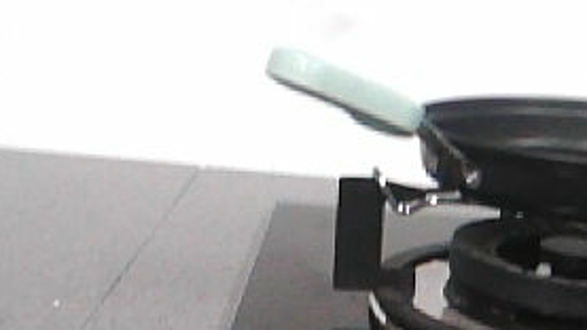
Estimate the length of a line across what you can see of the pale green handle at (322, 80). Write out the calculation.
True size ≈ 6.0 cm
Edges: (269, 56), (419, 125)
Size in pixels = √((419 − 269)² + (125 − 56)²) = 165 px
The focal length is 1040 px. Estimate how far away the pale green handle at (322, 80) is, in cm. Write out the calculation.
Depth = focal length × true size / size in pixels = 1040 × 6.0 / 165 = 37.8 cm
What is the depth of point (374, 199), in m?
0.43
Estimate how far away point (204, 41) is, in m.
0.69
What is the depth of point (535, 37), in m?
0.69
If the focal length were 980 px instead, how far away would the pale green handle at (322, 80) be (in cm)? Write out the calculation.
Depth = focal length × true size / size in pixels = 980 × 6.0 / 165 = 35.6 cm
